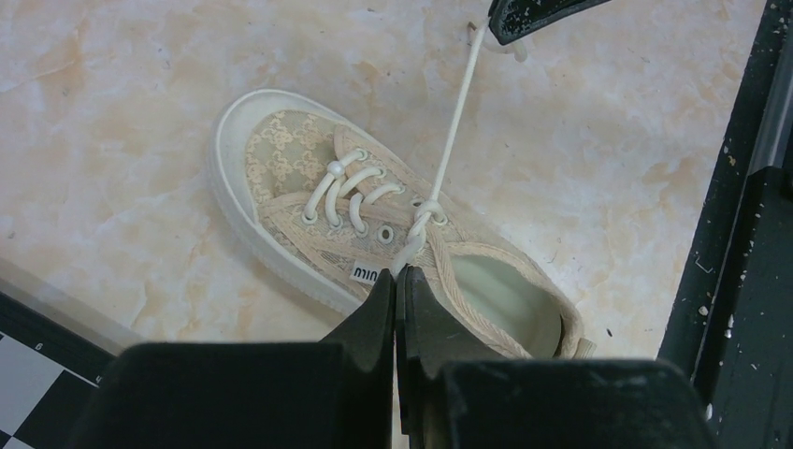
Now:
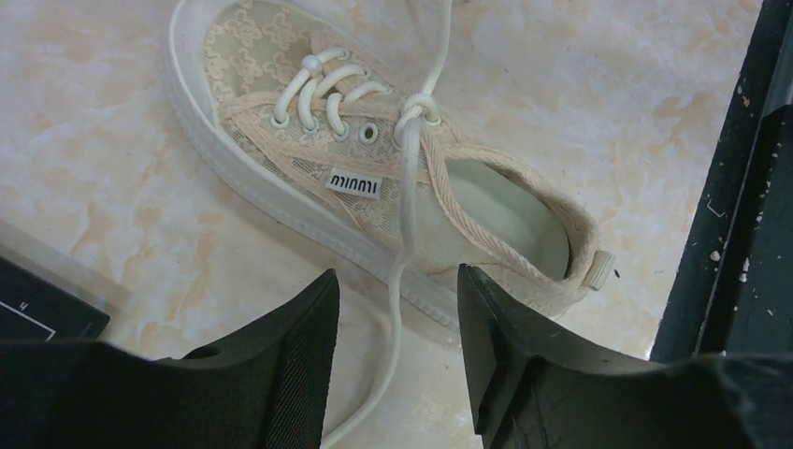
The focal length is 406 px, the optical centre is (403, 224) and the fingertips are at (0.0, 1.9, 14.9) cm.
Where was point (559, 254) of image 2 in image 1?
[551, 337]
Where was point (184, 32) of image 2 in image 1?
[228, 142]
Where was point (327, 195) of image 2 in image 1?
[351, 283]
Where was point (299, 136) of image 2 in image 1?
[326, 231]
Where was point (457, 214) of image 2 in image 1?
[462, 305]
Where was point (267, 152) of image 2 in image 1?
[300, 246]
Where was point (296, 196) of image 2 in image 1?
[325, 283]
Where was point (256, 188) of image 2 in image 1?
[289, 271]
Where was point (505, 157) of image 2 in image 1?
[502, 253]
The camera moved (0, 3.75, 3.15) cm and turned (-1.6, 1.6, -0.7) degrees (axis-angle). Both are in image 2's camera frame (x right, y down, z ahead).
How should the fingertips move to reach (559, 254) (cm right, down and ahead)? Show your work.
Same point in image 1: (551, 337)
Lens distortion: small
Corrected for the turn = (551, 337) rotated by (1.6, -1.6, 0.7) degrees = (536, 326)
Parallax in y = 326 - 254 = 72 px
Pixels from centre = 326 - 224 = 102 px
Depth = (focal length · move down - pixels from centre · move ahead) / parallax = (406 · 3.75 - 102 · 3.15) / 72 = (1522.5 - 321.3) / 72 = 1201.2 / 72 = 16.7 cm
Right of the camera = (x - centre x) · depth / focal length = (559 - 403) · 16.7 / 406 = 6.4 cm
Down from the camera = (y - centre y) · depth / focal length = (254 - 224) · 16.7 / 406 = 1.2 cm
From the fingertips = (right, down, depth) - fingertips = (6.4, 1.2, 16.7) - (0.0, 1.9, 14.9) = (6.4, -0.7, 1.8) cm
Is that point where the fingertips would close? no
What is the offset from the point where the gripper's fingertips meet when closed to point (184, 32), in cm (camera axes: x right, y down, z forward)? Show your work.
Same point in image 1: (228, 142)
Lens distortion: small
Corrected for the turn = (228, 142) rotated by (1.6, -1.6, 0.7) degrees = (214, 127)
Parallax in y = 127 - 32 = 95 px
Pixels from centre = 127 - 224 = -97 px
Depth = (focal length · move down - pixels from centre · move ahead) / parallax = (406 · 3.75 - (-97) · 3.15) / 95 = (1522.5 - (-305.55)) / 95 = 1828.05 / 95 = 19.2 cm
Right of the camera ≈ -10.4 cm
Down from the camera ≈ -9.3 cm
From the fingertips = (right, down, depth) - fingertips = (-10.4, -9.3, 19.2) - (0.0, 1.9, 14.9) = (-10.4, -11.2, 4.3) cm
Is that point where the fingertips would close? no
